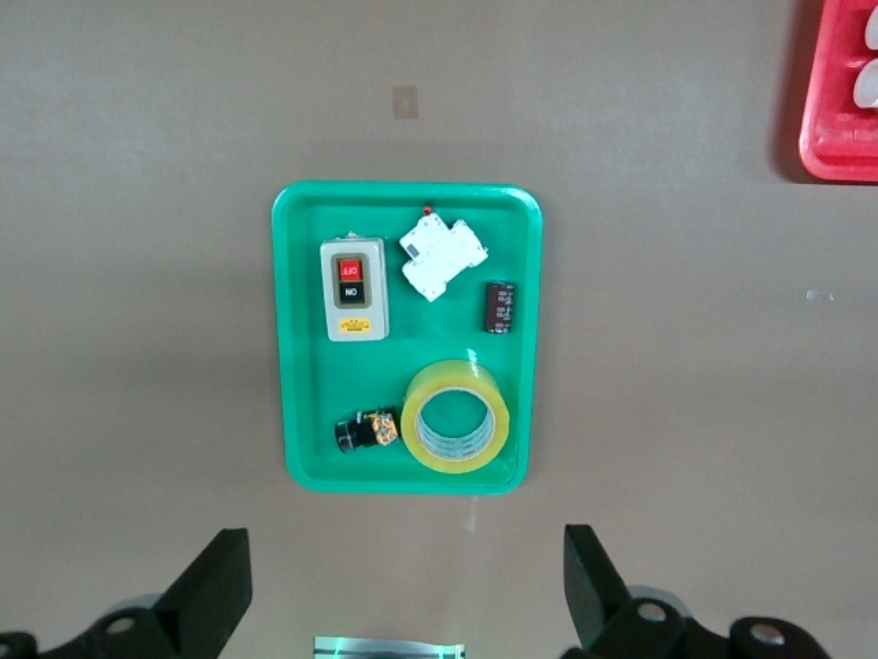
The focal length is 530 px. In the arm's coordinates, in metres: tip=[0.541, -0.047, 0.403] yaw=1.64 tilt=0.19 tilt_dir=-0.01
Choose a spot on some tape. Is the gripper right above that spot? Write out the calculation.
Tape: pixel (464, 453)
Spot straight below the gripper: (437, 296)
Offset right in the image ~ 0.026 m
Offset up in the image ~ -0.166 m
Image right, in the arm's axes = (cos(yaw), sin(yaw)) = (cos(1.64), sin(1.64)) = (-0.069, 0.998)
Image up, in the arm's axes = (-sin(yaw), cos(yaw)) = (-0.998, -0.069)
Move = offset right * image right + offset up * image up = 0.026 * (-0.069, 0.998) + (-0.166) * (-0.998, -0.069) = (0.164, 0.037) m
Target = tip + move = (0.541, -0.047) + (0.164, 0.037) = (0.705, -0.010) m
Distance to move = sqrt(0.164**2 + 0.037**2) = 0.168 m
Lined up (within 0.02 m)? 0.168 >= 0.02, so no
